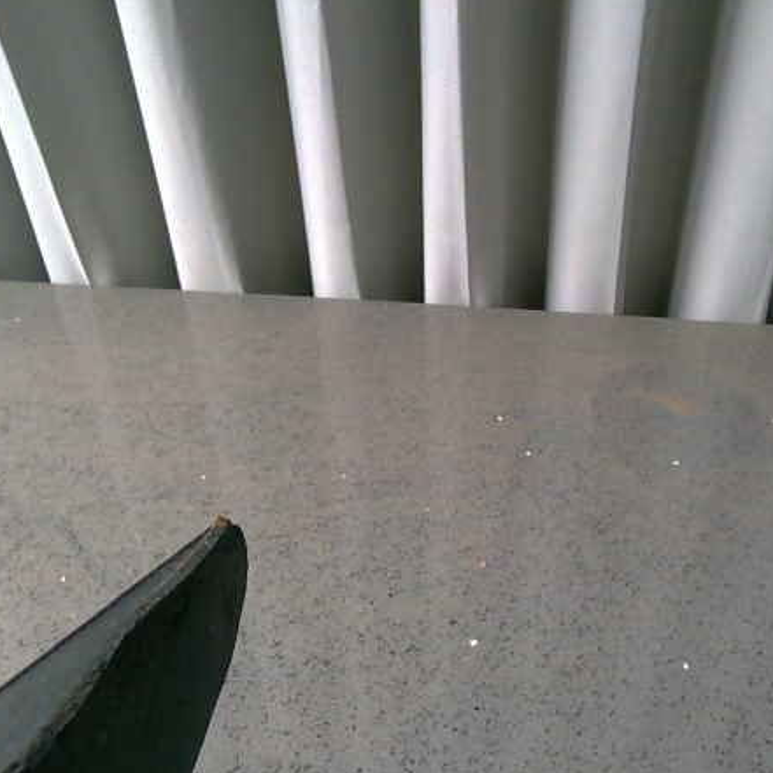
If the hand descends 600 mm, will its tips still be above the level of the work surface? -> no
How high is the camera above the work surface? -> around 309 mm
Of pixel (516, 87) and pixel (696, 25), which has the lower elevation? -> pixel (516, 87)
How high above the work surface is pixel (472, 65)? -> around 241 mm
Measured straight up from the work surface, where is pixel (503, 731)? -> around 0 mm
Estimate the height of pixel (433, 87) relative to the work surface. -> around 222 mm
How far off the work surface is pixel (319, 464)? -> around 0 mm
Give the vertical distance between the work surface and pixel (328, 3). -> around 287 mm
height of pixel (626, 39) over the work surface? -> around 263 mm
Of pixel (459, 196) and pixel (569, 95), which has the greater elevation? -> pixel (569, 95)
